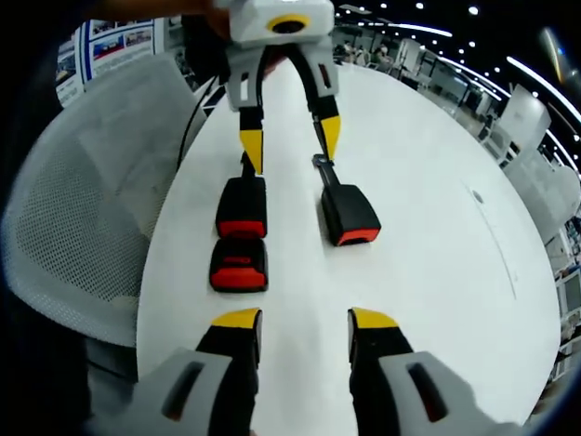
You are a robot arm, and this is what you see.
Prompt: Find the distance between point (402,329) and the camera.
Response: Approx. 0.149 metres.

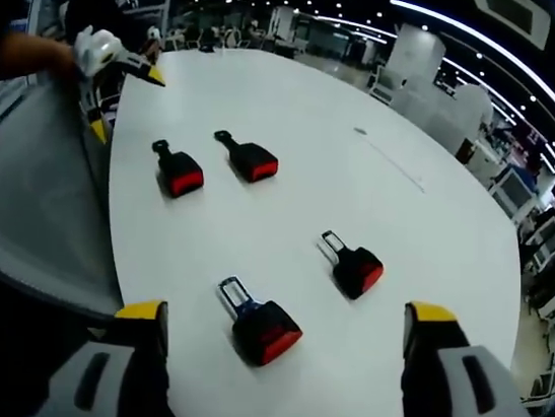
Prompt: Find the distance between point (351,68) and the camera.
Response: Approx. 4.137 metres.

